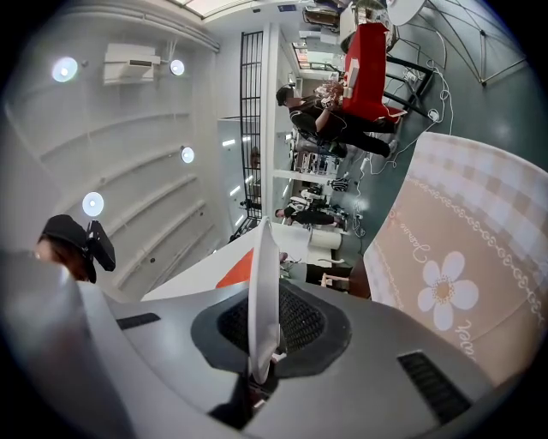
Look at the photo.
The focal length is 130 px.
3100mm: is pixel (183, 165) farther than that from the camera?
yes
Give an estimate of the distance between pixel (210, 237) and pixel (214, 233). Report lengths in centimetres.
37.0
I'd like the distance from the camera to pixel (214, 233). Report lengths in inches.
291.8
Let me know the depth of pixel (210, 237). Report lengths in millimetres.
7195
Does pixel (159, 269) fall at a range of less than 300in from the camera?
yes
